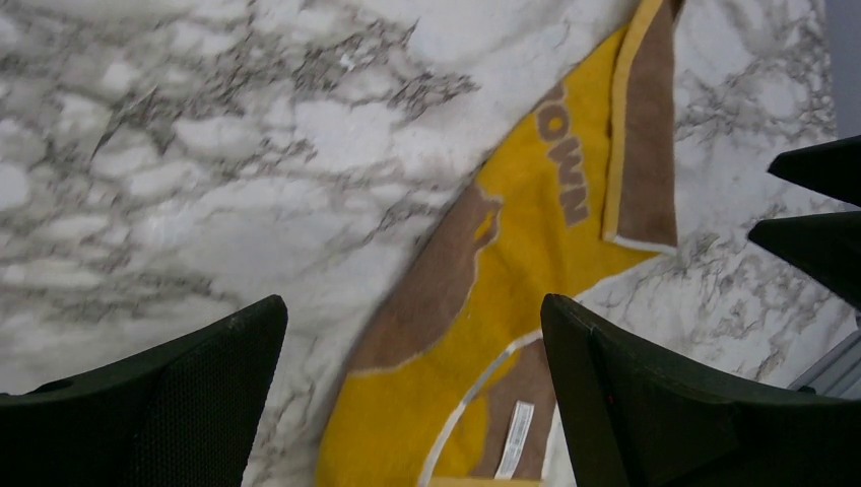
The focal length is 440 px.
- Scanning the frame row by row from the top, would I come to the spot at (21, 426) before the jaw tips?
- Nope.
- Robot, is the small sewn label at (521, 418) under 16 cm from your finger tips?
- Nope.
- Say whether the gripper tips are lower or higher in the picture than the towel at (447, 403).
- The gripper tips are higher in the picture.
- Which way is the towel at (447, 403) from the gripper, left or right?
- Looks like right.
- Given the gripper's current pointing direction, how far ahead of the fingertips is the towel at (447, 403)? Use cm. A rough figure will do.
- Still 2 cm.
